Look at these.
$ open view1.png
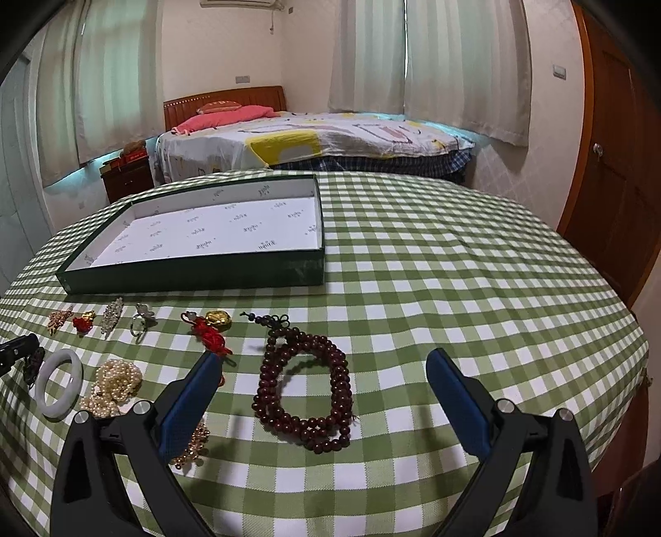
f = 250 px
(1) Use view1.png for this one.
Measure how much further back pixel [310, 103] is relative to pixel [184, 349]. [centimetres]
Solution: around 196.9 cm
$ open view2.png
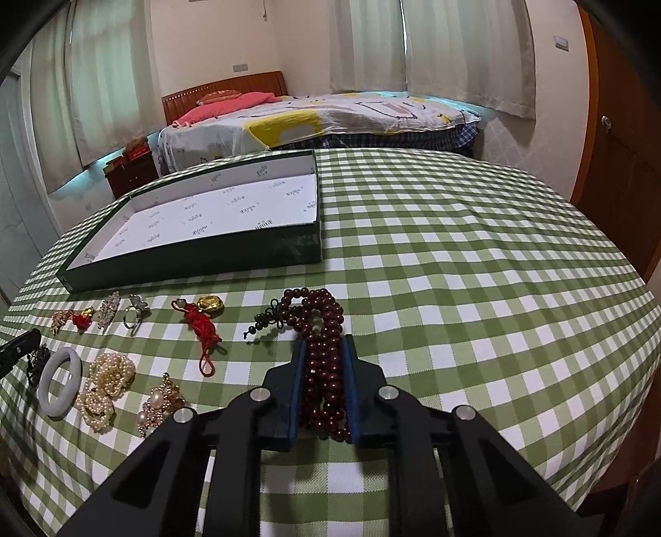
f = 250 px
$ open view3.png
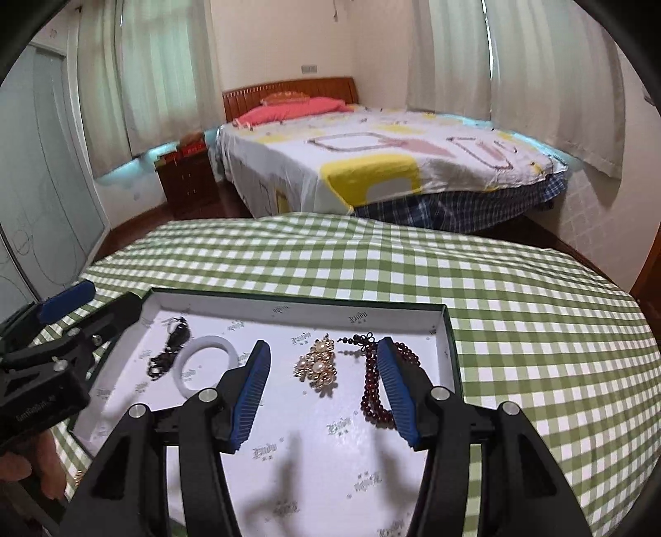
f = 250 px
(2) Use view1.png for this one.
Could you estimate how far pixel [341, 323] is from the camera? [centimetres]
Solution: around 17.7 cm
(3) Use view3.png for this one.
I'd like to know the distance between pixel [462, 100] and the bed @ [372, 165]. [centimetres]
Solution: around 145.0 cm
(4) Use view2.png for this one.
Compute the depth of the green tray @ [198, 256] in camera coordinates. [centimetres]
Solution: around 18.9 cm
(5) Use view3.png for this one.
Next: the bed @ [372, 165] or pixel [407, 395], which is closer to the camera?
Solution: pixel [407, 395]
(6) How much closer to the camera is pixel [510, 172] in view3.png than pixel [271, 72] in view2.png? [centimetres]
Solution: 142.7 cm
